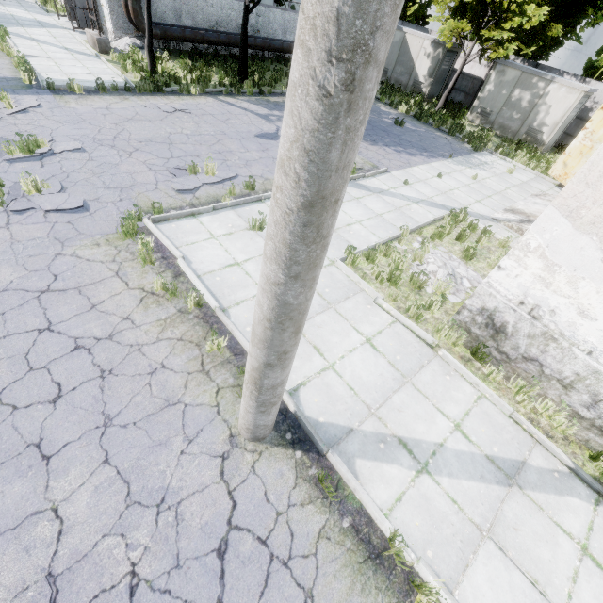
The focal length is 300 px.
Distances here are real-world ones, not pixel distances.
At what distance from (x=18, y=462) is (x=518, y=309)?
738 cm

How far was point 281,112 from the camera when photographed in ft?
46.6

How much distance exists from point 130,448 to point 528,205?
49.2ft

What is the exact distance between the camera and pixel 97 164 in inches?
319

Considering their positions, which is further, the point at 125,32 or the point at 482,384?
the point at 125,32

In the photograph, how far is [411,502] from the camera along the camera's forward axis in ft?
13.2

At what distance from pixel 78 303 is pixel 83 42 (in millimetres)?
18197

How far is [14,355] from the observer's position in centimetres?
430

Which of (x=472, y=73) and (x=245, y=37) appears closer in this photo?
(x=245, y=37)

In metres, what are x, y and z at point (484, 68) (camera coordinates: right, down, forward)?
(13.50, -17.18, 22.22)

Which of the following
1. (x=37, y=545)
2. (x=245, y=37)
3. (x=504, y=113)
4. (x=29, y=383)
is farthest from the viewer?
(x=504, y=113)

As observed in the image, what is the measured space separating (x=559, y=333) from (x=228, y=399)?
529 centimetres

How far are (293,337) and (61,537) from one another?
331cm

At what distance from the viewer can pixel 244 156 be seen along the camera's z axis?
10188 mm

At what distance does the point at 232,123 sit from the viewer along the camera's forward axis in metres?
12.0

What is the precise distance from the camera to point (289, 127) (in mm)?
1408

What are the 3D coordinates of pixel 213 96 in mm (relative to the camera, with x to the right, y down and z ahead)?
(-4050, -9420, 13859)

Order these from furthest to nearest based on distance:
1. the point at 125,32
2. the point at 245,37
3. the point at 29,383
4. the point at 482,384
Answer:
the point at 125,32, the point at 245,37, the point at 482,384, the point at 29,383

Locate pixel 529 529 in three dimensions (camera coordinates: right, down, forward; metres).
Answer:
(3.07, 3.07, 4.05)

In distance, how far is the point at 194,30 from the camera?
17.0 m

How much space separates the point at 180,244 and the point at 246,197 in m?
2.52

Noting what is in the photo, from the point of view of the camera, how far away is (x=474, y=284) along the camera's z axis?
7.75 metres

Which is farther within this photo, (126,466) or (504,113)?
(504,113)
